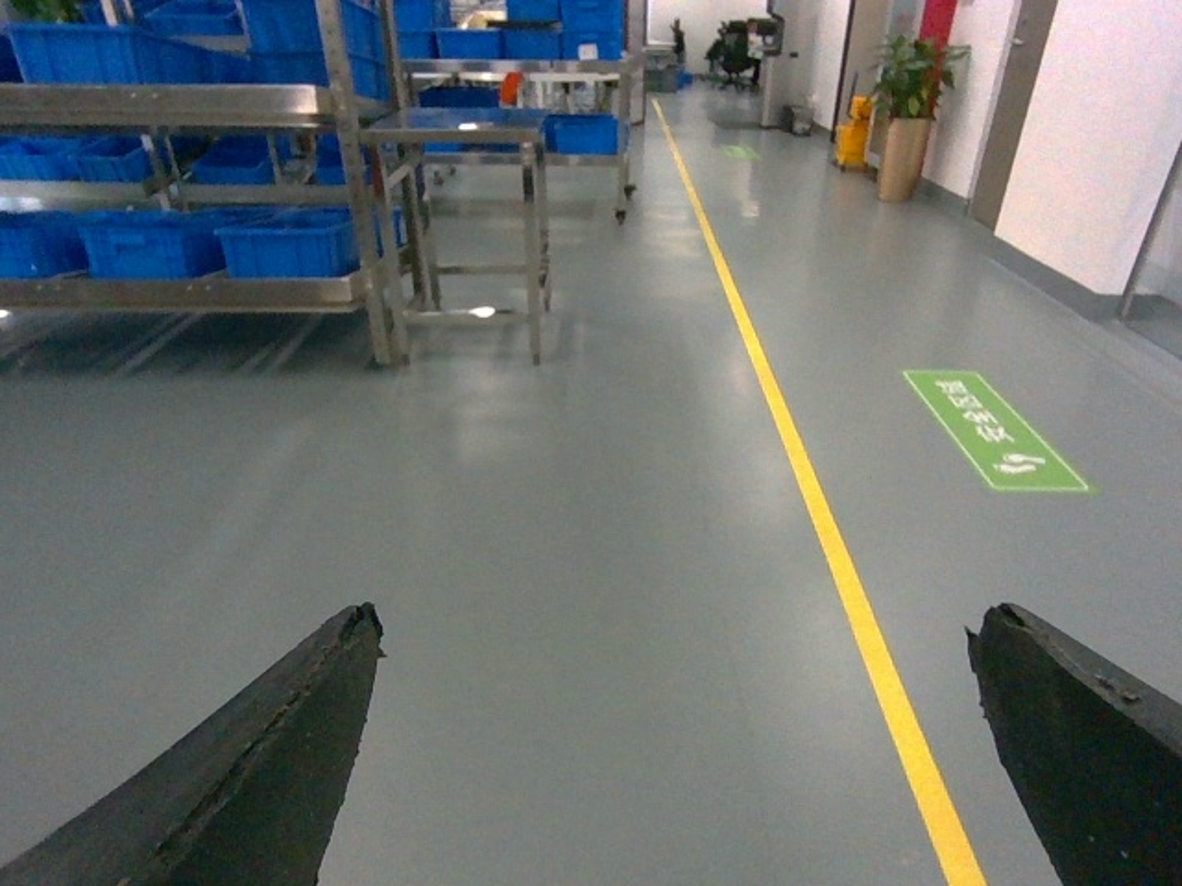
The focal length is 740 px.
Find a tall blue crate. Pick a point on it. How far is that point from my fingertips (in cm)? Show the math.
Where the fingertips would meet: pixel (669, 629), depth ~ 10.1 cm
Tall blue crate: pixel (305, 240), depth ~ 227.7 cm
Forward = object depth - fingertip depth = 227.7 - 10.1 = 217.6 cm
Right of the fingertips ~ -92.5 cm
Down from the fingertips ~ -70.4 cm
Straight-line distance = sqrt(forward**2 + right**2 + down**2) = sqrt(217.6**2 + (-92.5)**2 + (-70.4)**2) = 246.7 cm
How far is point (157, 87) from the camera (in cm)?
202.4
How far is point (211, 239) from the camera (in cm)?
247.9
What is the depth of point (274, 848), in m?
0.075
